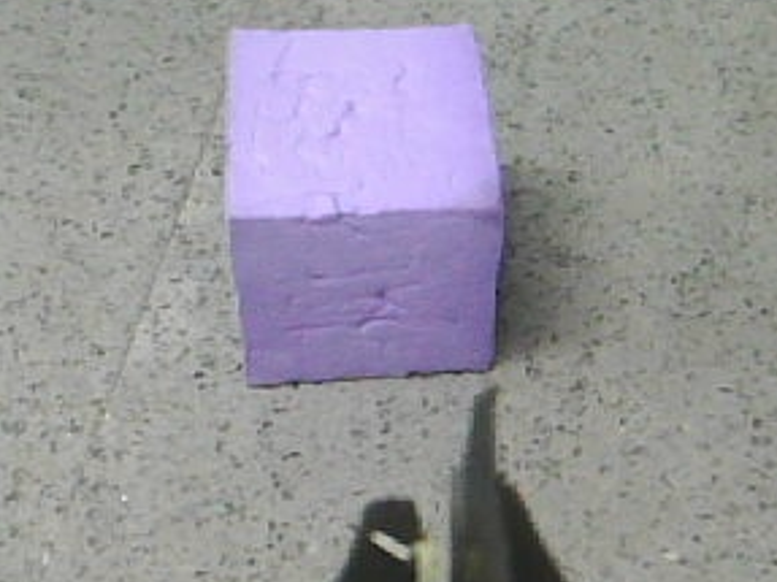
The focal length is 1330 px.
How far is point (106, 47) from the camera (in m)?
0.397
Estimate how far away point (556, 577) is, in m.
0.096
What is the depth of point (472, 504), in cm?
10.8
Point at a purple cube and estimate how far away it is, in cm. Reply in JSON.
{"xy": [361, 147], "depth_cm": 28.7}
